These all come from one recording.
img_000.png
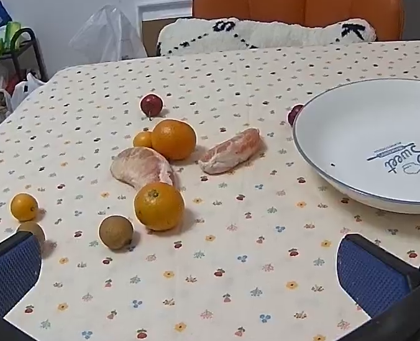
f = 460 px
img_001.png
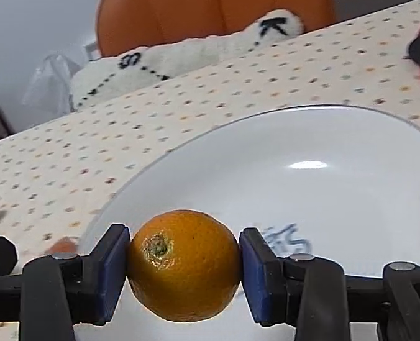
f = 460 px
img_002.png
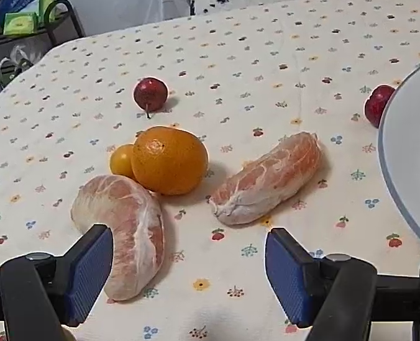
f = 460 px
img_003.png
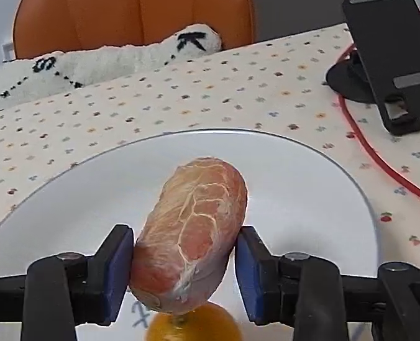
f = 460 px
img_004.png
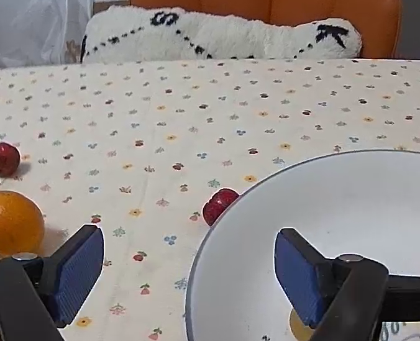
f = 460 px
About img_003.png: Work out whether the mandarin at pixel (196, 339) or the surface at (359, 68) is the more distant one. The surface at (359, 68), I'd say.
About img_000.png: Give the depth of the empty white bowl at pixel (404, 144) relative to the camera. About 16.6 inches from the camera.
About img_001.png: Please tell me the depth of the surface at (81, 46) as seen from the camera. Somewhere near 69.5 inches.
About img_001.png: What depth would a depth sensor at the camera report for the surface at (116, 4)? 33.1 inches, roughly.
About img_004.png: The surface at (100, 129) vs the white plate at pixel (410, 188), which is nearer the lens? Going with the white plate at pixel (410, 188).
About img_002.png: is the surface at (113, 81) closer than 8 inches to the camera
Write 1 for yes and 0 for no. 0
